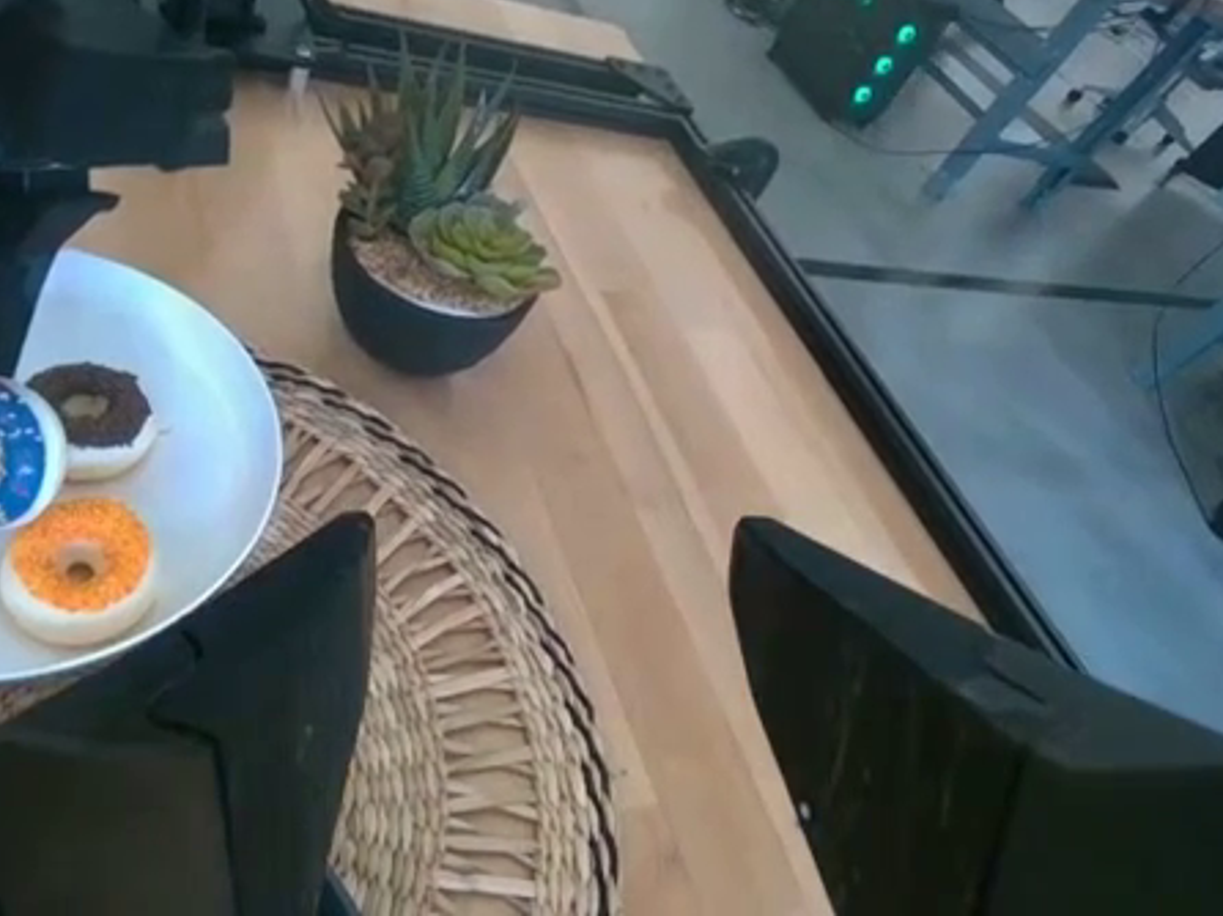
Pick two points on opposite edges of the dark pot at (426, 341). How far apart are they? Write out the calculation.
True size ≈ 8.3 cm
Edges: (332, 275), (495, 347)
Size in pixels = sqrt((495 - 332)^2 + (347 - 275)^2) = 178 px
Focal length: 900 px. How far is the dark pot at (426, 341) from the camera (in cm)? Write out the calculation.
Distance from the camera = focal length * true size / size in pixels = 900 * 8.3 / 178 = 42.0 cm
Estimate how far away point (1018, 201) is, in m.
3.557
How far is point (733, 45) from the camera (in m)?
3.613
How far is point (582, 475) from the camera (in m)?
0.444
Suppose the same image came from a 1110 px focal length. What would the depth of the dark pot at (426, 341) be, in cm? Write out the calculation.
Distance from the camera = focal length * true size / size in pixels = 1110 * 8.3 / 178 = 51.8 cm
